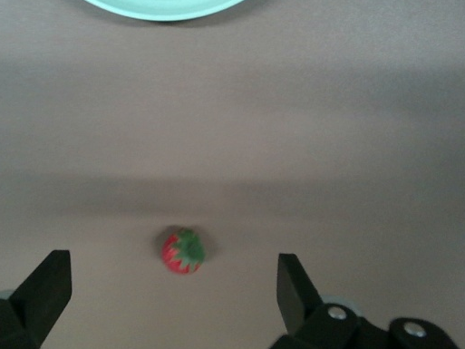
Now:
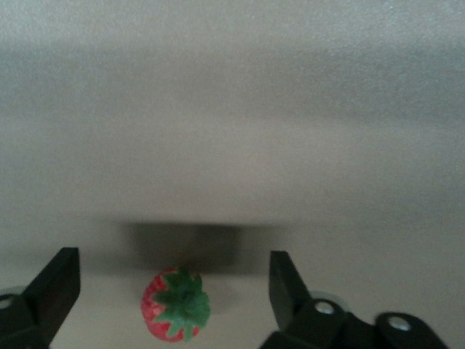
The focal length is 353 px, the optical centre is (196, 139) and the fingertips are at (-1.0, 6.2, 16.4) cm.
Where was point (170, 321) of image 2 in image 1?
[181, 259]
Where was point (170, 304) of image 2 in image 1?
[181, 249]
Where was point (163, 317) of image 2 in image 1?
[176, 257]
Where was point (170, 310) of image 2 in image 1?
[181, 253]
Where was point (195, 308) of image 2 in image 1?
[196, 252]
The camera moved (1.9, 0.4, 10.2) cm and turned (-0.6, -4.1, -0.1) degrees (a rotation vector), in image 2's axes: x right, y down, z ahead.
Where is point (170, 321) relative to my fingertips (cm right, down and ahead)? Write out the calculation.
In image 1: (181, 259)
Lens distortion: small
With the camera's turn undone = (181, 259) rotated by (0.6, 4.1, 0.1) degrees = (206, 255)
Shift in y = 255 - 321 = -66 px
Pixels from centre = 255 - 139 = 116 px
Depth = (focal length * move down - pixels from centre * move ahead) / shift = (353 * 0.4 - 116 * 10.2) / (-66) = (141.2 - 1183.2) / (-66) = -1042 / (-66) = 15.8 cm
Right of the camera = (x - centre x) * depth / focal length = (170 - 196) * 15.8 / 353 = -1.2 cm
Down from the camera = (y - centre y) * depth / focal length = (321 - 139) * 15.8 / 353 = 8.1 cm
Offset = (right, down, depth) - fingertips = (-1.2, 8.1, 15.8) - (-1.0, 6.2, 16.4) = (-0.2, 1.9, -0.6) cm
If I closed now, would that point be between the fingertips? no
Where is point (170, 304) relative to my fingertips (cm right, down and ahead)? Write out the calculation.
In image 1: (181, 249)
Lens distortion: small
With the camera's turn undone = (181, 249) rotated by (0.6, 4.1, 0.1) degrees = (206, 245)
Shift in y = 245 - 304 = -59 px
Pixels from centre = 245 - 139 = 106 px
Depth = (focal length * move down - pixels from centre * move ahead) / shift = (353 * 0.4 - 106 * 10.2) / (-59) = (141.2 - 1081.2) / (-59) = -940 / (-59) = 15.9 cm
Right of the camera = (x - centre x) * depth / focal length = (170 - 196) * 15.9 / 353 = -1.2 cm
Down from the camera = (y - centre y) * depth / focal length = (304 - 139) * 15.9 / 353 = 7.4 cm
Offset = (right, down, depth) - fingertips = (-1.2, 7.4, 15.9) - (-1.0, 6.2, 16.4) = (-0.2, 1.2, -0.5) cm
If I closed now, would that point be between the fingertips? maybe
